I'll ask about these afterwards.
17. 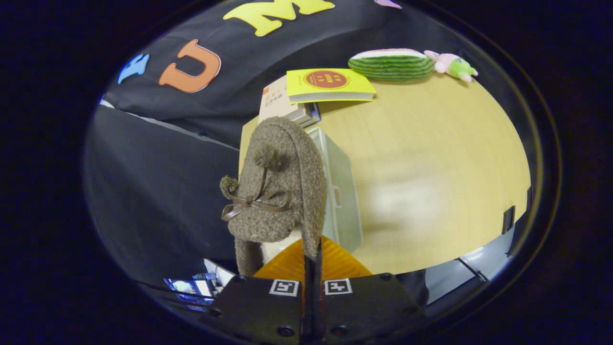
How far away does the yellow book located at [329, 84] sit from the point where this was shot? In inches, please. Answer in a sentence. Its depth is about 15.2 inches.
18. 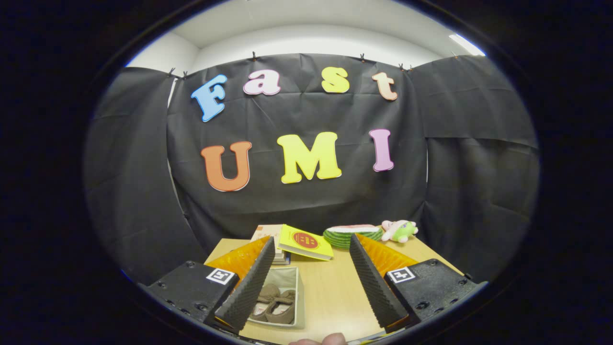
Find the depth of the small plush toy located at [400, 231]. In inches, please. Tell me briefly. About 25.3 inches.
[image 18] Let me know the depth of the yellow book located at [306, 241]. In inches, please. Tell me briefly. 25.4 inches, roughly.
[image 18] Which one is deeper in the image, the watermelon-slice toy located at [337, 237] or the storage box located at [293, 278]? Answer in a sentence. The watermelon-slice toy is further.
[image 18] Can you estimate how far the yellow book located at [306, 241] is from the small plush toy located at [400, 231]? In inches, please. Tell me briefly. About 18.8 inches apart.
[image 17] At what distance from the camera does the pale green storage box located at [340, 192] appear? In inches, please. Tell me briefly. About 10.8 inches from the camera.
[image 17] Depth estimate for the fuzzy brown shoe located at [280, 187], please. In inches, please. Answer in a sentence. That's 4.9 inches.
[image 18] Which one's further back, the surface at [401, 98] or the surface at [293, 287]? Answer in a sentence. I'd go with the surface at [401, 98].
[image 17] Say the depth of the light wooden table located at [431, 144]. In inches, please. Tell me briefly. Roughly 11.8 inches.
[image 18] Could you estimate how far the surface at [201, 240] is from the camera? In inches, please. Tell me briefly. Roughly 32.3 inches from the viewpoint.
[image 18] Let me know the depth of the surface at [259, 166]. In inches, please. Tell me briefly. Roughly 32.1 inches.
